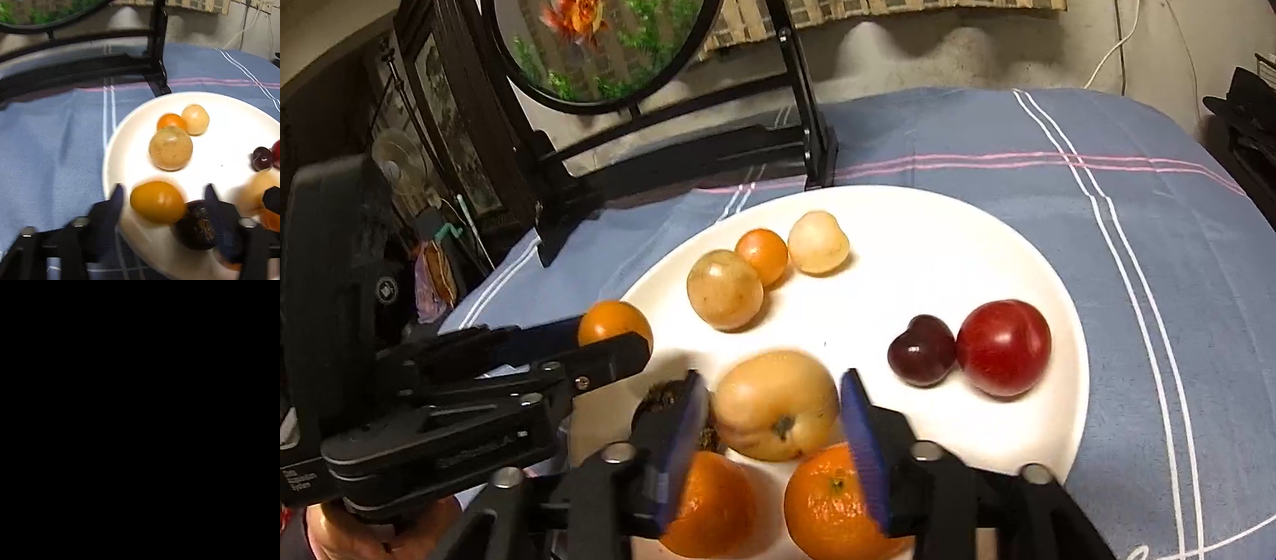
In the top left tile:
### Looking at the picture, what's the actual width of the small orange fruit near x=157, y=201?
The width across the small orange fruit near x=157, y=201 works out to 4.2 centimetres.

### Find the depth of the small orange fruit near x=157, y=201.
The small orange fruit near x=157, y=201 is at a depth of 12.8 centimetres.

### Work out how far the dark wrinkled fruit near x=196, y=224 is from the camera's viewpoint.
From the lens, the dark wrinkled fruit near x=196, y=224 is about 13.3 centimetres away.

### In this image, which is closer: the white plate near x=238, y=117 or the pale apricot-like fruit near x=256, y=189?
Comparing the white plate near x=238, y=117 with the pale apricot-like fruit near x=256, y=189, the nearer to the camera is the pale apricot-like fruit.

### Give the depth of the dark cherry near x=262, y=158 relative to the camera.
From the viewpoint of this photo, the dark cherry near x=262, y=158 is 19.5 centimetres away.

